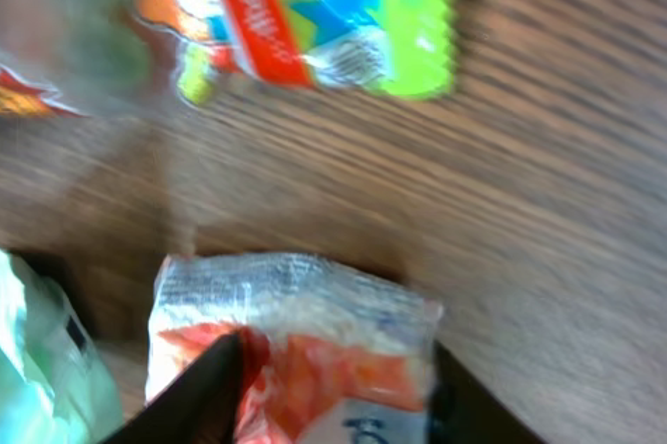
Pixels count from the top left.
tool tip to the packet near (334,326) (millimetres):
7
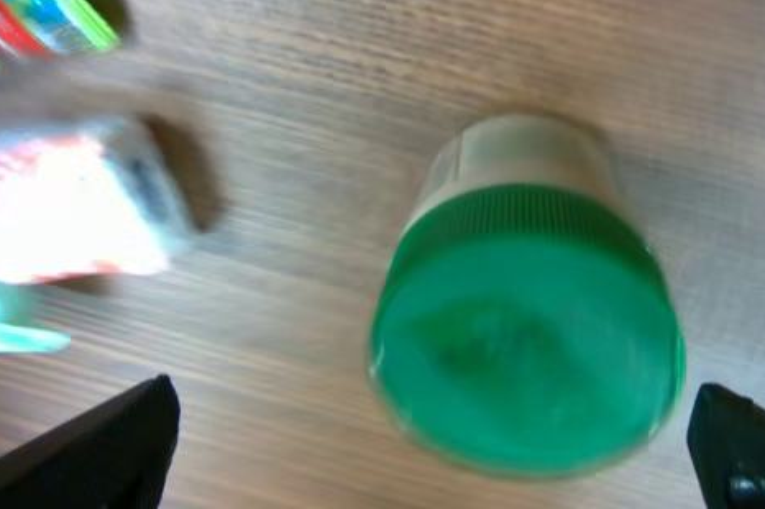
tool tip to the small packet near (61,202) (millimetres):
155
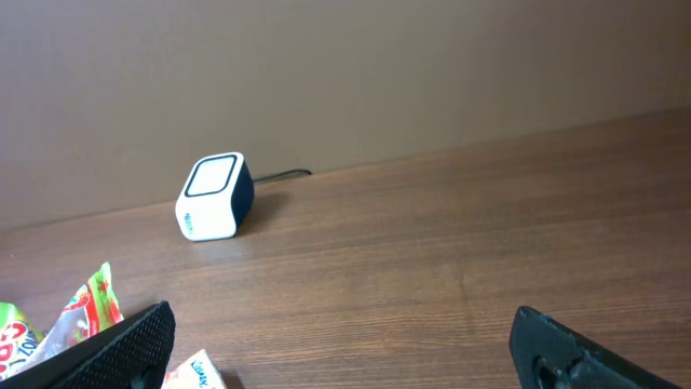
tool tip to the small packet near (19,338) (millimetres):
394
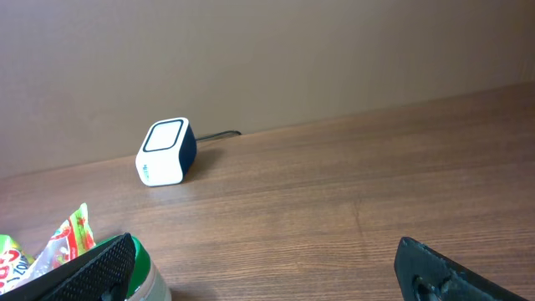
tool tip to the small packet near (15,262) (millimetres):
395
